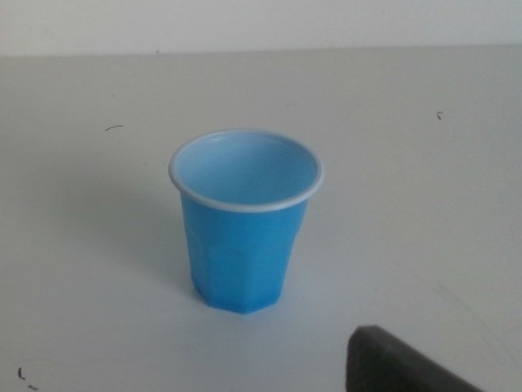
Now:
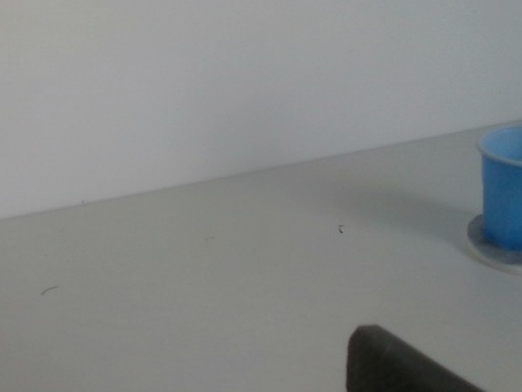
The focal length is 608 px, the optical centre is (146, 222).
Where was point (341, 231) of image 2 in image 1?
[439, 117]
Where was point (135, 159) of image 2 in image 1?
[223, 12]
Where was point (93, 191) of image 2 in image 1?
[172, 42]
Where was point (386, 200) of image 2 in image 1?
[494, 95]
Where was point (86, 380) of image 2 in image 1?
[146, 214]
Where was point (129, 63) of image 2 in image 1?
out of view
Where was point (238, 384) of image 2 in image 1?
[307, 241]
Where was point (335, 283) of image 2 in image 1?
[426, 165]
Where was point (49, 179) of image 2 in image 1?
[128, 20]
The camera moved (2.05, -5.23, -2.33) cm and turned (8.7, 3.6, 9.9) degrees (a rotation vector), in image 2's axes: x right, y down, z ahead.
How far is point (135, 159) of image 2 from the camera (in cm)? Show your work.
In image 1: (223, 12)
Lens distortion: small
Corrected for the turn = (223, 12) rotated by (-8.7, -3.6, -9.9) degrees = (154, 105)
Shift in y = 105 - 159 = -54 px
Pixels from centre = 105 - 222 = -117 px
Depth = (focal length * move down - pixels from centre * move ahead) / shift = (608 * (-5.23) - (-117) * (-2.33)) / (-54) = (-3179.84 - 272.61) / (-54) = -3452.45 / (-54) = 63.9 cm
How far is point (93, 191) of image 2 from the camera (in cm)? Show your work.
In image 1: (172, 42)
Lens distortion: small
Corrected for the turn = (172, 42) rotated by (-8.7, -3.6, -9.9) degrees = (111, 140)
Shift in y = 140 - 191 = -51 px
Pixels from centre = 140 - 222 = -82 px
Depth = (focal length * move down - pixels from centre * move ahead) / shift = (608 * (-5.23) - (-82) * (-2.33)) / (-51) = (-3179.84 - 191.06) / (-51) = -3370.9 / (-51) = 66.1 cm
